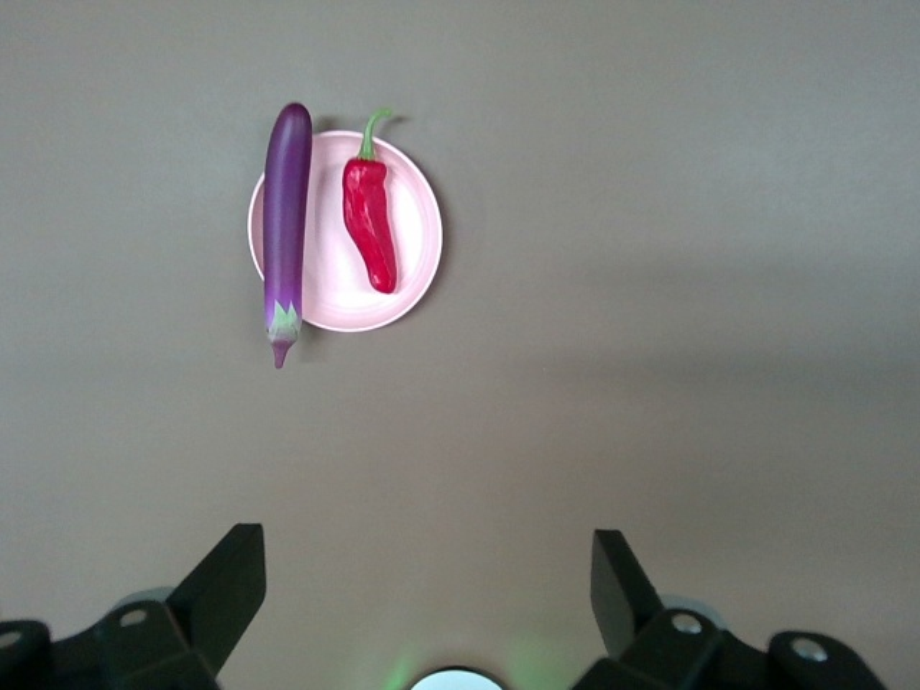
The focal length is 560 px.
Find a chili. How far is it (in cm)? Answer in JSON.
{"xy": [371, 222], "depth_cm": 54.2}
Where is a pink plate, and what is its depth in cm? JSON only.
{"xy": [416, 216], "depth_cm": 56.6}
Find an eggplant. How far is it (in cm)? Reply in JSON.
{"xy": [286, 216], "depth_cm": 51.9}
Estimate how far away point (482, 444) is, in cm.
63.1
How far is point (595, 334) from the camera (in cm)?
59.4
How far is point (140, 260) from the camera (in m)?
0.60
